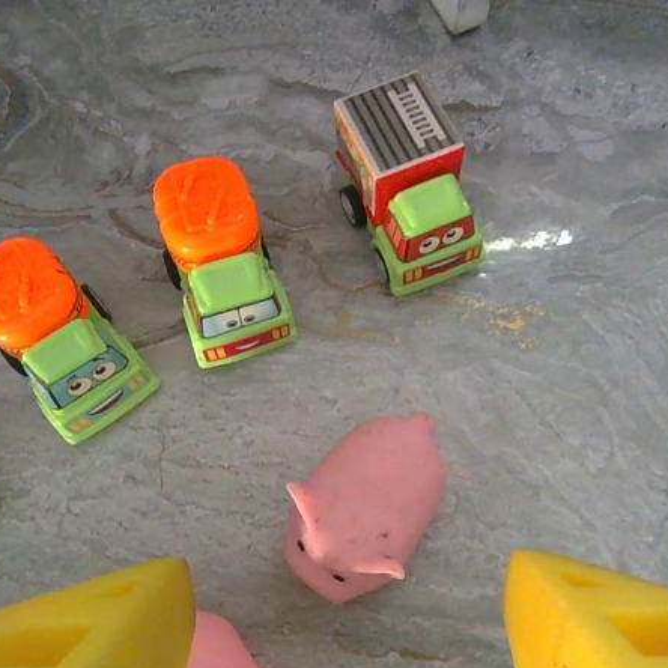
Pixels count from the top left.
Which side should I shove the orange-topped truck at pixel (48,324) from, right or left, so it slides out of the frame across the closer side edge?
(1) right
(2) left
(1) right
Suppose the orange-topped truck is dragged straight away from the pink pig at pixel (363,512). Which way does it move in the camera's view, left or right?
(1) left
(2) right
(1) left
